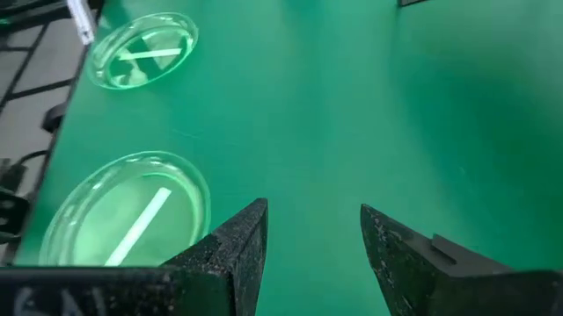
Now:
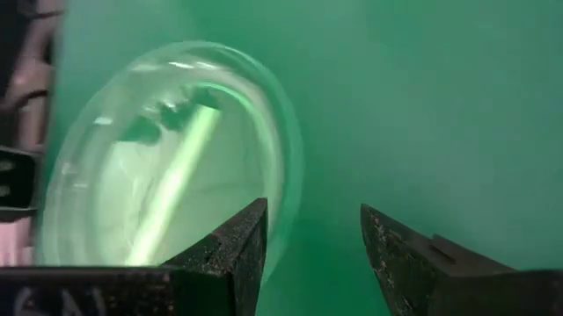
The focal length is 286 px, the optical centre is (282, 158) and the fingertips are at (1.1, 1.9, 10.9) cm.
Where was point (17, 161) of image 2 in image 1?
[17, 202]
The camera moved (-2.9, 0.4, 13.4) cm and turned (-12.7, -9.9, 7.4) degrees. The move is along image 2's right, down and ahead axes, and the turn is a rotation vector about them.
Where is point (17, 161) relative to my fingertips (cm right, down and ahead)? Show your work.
Same point in image 1: (17, 202)
Lens distortion: small
Corrected for the turn = (17, 202) rotated by (12.7, 9.9, -7.4) degrees = (103, 163)
Shift in x = 103 - 17 = 86 px
Pixels from centre = 103 - 282 = -179 px
Depth = (focal length * move right - pixels from centre * move ahead) / shift = (286 * (-2.9) - (-179) * 13.4) / 86 = (-829.4 - (-2398.6)) / 86 = 1569.2 / 86 = 18.2 cm
Right of the camera: about -17.1 cm
Down from the camera: about 0.2 cm
Offset = (right, down, depth) - fingertips = (-17.1, 0.2, 18.2) - (1.1, 1.9, 10.9) = (-18.2, -1.7, 7.3) cm
Between the fingers? no
